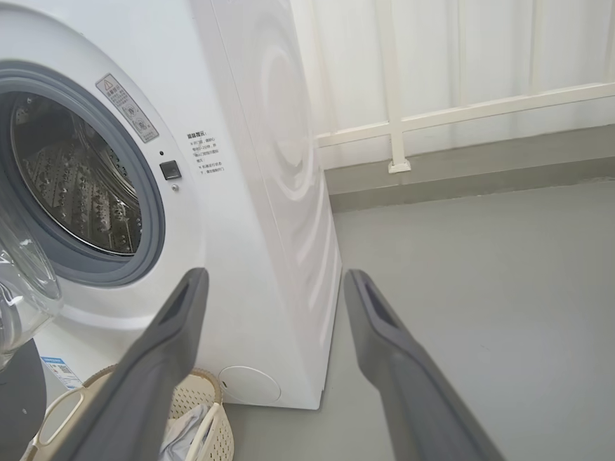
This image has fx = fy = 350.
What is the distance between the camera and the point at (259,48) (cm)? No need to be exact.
Looking through the camera, the point at (259,48) is about 45cm away.
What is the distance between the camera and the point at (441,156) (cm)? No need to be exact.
Looking through the camera, the point at (441,156) is about 129cm away.
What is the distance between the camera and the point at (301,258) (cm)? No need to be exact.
Looking through the camera, the point at (301,258) is about 55cm away.
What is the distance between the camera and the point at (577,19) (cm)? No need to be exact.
Looking through the camera, the point at (577,19) is about 100cm away.
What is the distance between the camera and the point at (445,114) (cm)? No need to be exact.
Looking through the camera, the point at (445,114) is about 117cm away.
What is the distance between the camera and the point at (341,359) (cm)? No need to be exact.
Looking through the camera, the point at (341,359) is about 68cm away.
